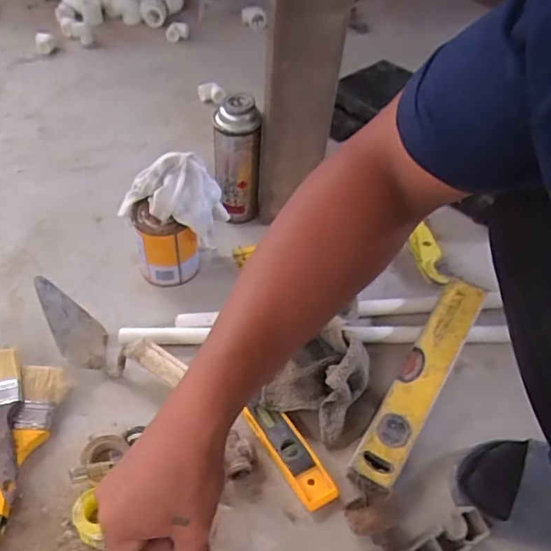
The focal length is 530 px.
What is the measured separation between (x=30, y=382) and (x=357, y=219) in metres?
0.44

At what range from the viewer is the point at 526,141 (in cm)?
28.2

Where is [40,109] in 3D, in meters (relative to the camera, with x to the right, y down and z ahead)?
(-0.489, -0.341, 1.095)

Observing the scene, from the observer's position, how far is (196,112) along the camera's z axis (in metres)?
1.06

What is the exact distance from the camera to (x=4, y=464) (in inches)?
20.31

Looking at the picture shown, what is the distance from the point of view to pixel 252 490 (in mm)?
548

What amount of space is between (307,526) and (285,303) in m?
0.29

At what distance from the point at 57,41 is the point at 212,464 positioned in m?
1.30

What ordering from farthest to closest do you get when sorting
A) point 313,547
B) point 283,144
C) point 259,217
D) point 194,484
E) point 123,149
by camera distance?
point 123,149
point 259,217
point 283,144
point 313,547
point 194,484

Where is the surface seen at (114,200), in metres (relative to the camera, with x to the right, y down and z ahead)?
(-0.265, -0.121, 0.863)

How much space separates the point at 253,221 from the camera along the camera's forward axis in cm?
83.6

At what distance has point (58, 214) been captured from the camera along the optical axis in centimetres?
84.7

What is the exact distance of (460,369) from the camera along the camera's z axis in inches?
26.50

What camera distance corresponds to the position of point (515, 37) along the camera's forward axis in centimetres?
28.3

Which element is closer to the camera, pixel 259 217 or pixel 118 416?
pixel 118 416

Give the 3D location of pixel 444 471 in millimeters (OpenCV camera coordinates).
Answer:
(180, 212, 579)

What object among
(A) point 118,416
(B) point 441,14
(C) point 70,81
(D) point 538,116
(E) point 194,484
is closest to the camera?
(D) point 538,116

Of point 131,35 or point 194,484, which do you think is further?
point 131,35

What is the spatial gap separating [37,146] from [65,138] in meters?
0.06

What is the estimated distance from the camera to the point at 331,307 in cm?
38.8

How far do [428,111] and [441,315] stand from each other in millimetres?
395

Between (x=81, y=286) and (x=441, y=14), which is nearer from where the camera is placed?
(x=81, y=286)

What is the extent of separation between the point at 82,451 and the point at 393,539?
0.34 meters
